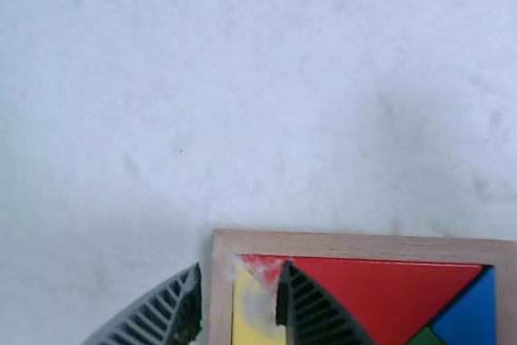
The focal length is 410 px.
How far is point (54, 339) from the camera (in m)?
0.17
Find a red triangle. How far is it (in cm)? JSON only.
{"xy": [394, 297], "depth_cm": 15.9}
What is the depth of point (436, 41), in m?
0.18
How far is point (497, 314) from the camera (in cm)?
15.8
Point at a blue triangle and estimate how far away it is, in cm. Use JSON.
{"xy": [465, 328], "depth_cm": 15.6}
